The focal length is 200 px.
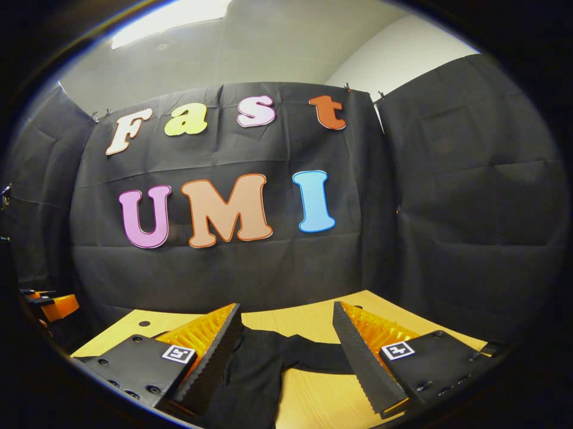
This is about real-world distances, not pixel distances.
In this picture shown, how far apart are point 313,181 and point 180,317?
2.862ft

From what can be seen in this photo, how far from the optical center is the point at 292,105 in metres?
0.901

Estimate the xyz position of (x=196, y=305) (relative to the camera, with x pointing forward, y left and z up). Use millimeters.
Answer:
(687, 386, -433)

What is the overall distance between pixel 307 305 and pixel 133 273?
78.7cm

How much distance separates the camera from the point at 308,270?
0.799 metres

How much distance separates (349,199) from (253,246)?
492 millimetres

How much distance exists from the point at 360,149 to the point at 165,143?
976 mm

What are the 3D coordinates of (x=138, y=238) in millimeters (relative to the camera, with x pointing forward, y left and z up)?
(675, 647, -100)

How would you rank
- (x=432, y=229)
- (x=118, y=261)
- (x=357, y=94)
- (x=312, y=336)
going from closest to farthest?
(x=312, y=336), (x=118, y=261), (x=432, y=229), (x=357, y=94)

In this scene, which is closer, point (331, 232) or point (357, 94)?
point (331, 232)

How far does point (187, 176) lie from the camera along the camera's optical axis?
75.3 centimetres

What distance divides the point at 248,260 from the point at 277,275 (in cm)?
13.9

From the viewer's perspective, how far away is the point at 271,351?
36.2 centimetres

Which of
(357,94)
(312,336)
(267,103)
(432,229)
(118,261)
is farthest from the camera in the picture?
(357,94)

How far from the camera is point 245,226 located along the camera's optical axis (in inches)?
30.40

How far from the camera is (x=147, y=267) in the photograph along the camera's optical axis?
666 millimetres

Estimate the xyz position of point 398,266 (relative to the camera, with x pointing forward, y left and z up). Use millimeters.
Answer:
(927, -623, -309)

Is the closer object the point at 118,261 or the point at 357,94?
the point at 118,261

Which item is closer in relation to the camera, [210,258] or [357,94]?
[210,258]

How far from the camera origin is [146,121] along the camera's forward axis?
0.724 m

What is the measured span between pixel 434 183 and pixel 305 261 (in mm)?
749

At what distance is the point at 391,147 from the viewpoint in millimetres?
970

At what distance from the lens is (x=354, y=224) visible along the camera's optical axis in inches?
34.06
